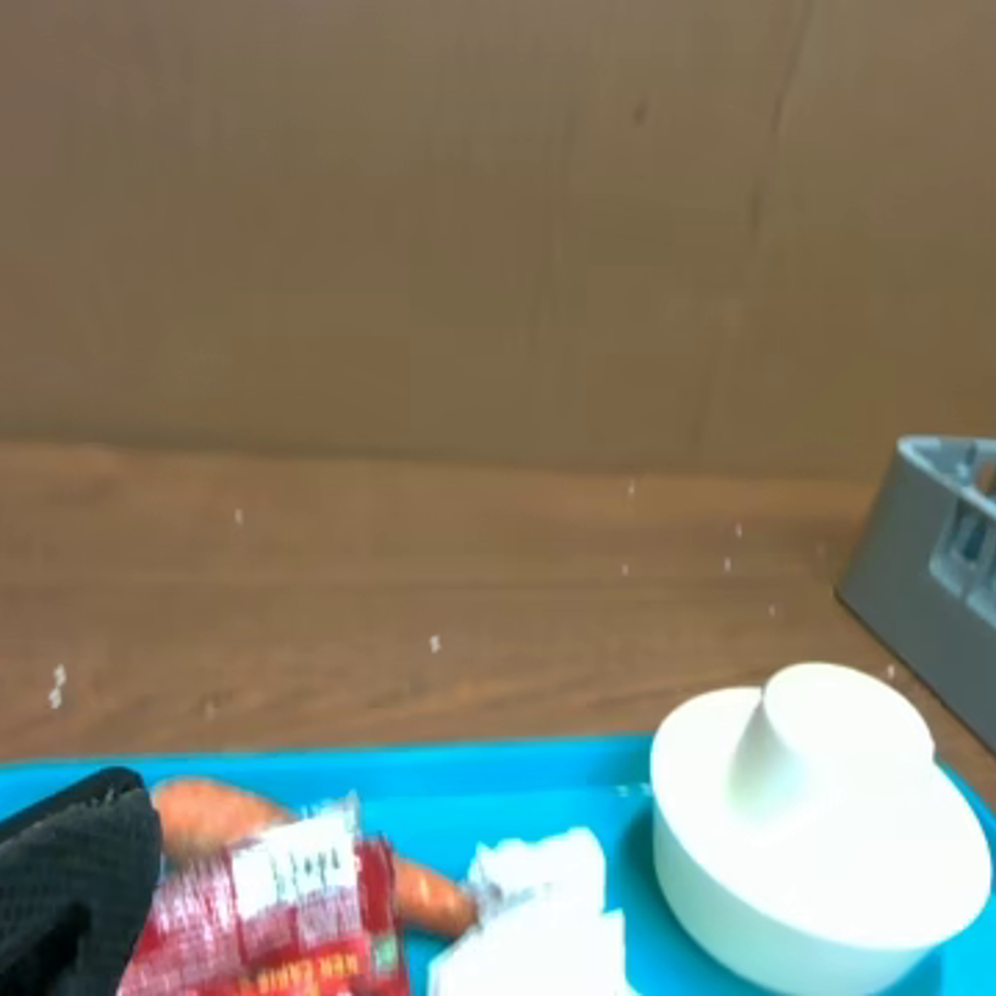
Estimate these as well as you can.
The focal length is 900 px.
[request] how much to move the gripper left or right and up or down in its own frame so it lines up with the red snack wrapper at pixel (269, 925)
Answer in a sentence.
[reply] Move the gripper 9.1 centimetres to the left and 15.1 centimetres down.
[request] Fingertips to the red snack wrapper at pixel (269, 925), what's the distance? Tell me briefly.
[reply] About 20.6 centimetres straight-line.
